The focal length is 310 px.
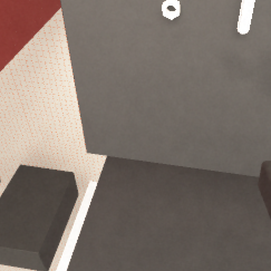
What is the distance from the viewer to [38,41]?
1.360m

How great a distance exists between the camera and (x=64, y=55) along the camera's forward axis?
138.3cm

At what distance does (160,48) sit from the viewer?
38.8cm

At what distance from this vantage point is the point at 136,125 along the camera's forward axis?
49.8cm

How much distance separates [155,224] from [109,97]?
31.7 centimetres

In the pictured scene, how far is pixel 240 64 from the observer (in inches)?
14.93

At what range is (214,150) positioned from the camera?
50.5 centimetres

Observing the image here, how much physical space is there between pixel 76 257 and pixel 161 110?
0.340 metres

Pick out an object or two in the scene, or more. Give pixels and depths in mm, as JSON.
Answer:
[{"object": "nut", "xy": [167, 12], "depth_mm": 345}]

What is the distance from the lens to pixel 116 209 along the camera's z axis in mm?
684

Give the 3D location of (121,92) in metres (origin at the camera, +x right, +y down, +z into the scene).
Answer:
(-0.021, -0.065, 0.454)

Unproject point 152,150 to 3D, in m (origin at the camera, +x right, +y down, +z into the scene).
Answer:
(0.030, 0.025, 0.536)

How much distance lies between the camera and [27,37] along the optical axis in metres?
0.864
